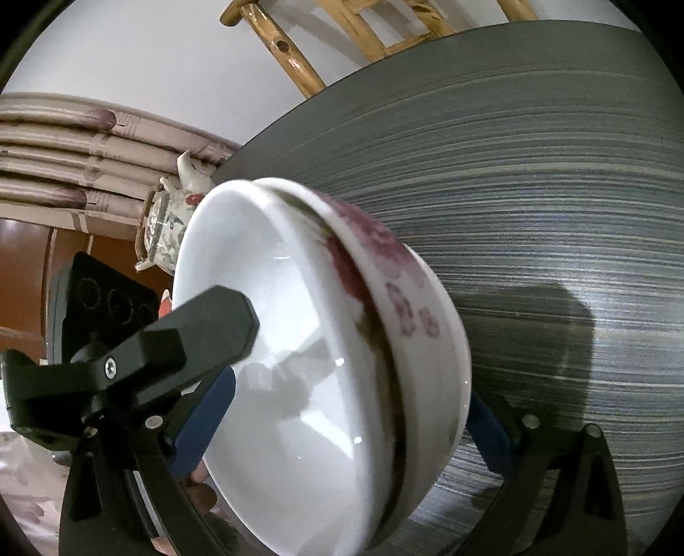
* **nearer to lens (the spot at pixel column 403, row 436 / the spot at pixel column 488, row 95):** the spot at pixel column 403, row 436
* **distance camera to the spot at pixel column 458, row 190:** 5.0 inches
* **depth to the spot at pixel column 281, row 371:** 4.9 inches
* **more distant of the spot at pixel column 467, row 460 / the spot at pixel column 409, row 83:** the spot at pixel column 409, row 83
* **the spot at pixel column 134, row 309 depth from viewpoint:** 5.6 inches
